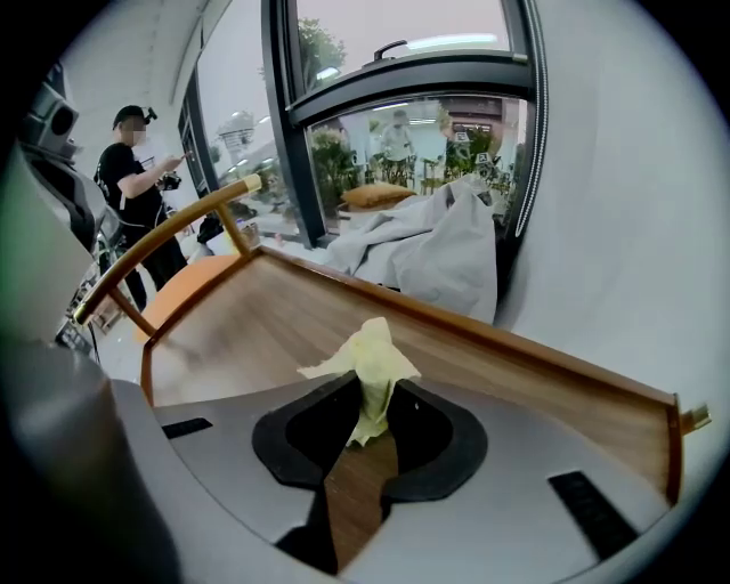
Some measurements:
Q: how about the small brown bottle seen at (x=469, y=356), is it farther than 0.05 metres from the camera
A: No small brown bottle in view, so I can't say.
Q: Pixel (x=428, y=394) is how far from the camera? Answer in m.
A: Close to 0.072 metres.
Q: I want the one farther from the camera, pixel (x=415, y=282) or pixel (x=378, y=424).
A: I think pixel (x=415, y=282).
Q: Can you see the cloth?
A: Yes.
